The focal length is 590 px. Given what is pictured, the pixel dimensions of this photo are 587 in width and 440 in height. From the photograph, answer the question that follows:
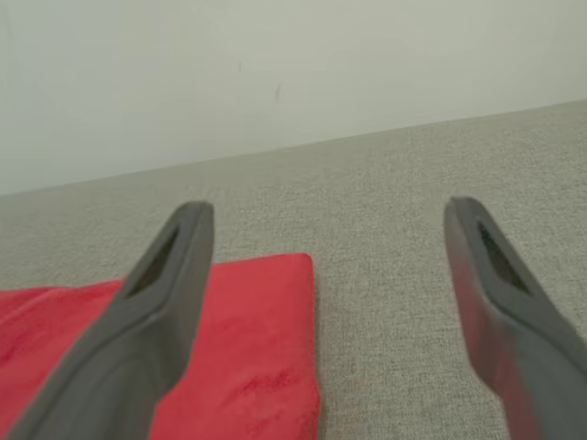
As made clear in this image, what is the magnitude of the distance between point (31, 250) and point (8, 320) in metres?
0.139

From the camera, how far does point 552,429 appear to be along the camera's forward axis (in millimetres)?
66

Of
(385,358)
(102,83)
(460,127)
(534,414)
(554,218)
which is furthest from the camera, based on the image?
(102,83)

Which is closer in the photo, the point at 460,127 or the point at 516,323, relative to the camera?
the point at 516,323

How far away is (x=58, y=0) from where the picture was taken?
613 millimetres

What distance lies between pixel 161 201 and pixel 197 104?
9.62 inches

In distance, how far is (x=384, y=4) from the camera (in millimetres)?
563

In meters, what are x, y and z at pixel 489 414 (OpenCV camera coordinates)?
(0.073, 0.072, 0.212)

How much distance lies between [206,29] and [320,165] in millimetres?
264

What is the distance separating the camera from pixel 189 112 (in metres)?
0.652

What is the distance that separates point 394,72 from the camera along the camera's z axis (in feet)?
1.953

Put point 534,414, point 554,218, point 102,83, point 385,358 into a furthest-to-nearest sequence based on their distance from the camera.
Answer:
1. point 102,83
2. point 554,218
3. point 385,358
4. point 534,414

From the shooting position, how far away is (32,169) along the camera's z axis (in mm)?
718

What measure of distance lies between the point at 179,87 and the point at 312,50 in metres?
0.151

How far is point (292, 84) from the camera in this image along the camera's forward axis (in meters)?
0.618

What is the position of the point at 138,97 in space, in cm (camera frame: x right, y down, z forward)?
(-16.9, -13.5, 65.3)

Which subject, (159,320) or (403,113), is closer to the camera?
(159,320)

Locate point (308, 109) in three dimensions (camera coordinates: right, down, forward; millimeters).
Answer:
(17, -120, 629)

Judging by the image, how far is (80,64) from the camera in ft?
2.112

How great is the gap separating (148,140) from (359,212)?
39.8 cm

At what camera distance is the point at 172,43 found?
61.7 cm

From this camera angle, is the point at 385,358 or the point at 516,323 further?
the point at 385,358

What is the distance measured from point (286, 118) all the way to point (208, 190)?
0.236 metres
